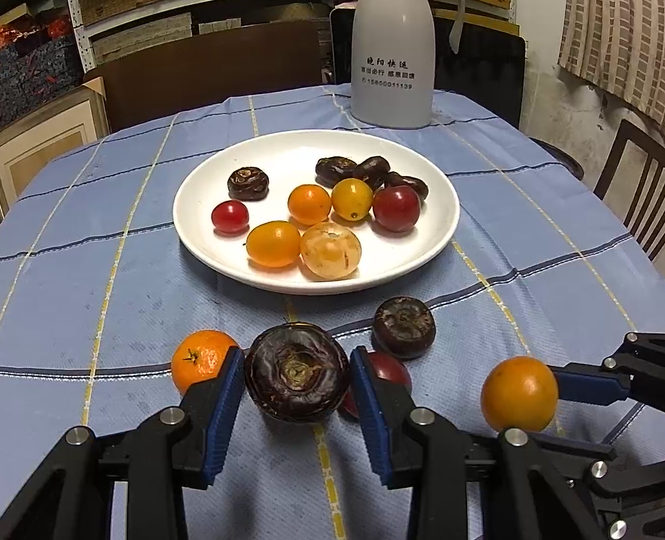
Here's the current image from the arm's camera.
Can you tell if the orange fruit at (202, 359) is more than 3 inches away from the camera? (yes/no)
Yes
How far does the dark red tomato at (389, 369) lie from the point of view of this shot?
Approximately 0.162 meters
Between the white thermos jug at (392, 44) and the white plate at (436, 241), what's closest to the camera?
The white plate
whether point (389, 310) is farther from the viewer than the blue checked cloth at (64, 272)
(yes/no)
No
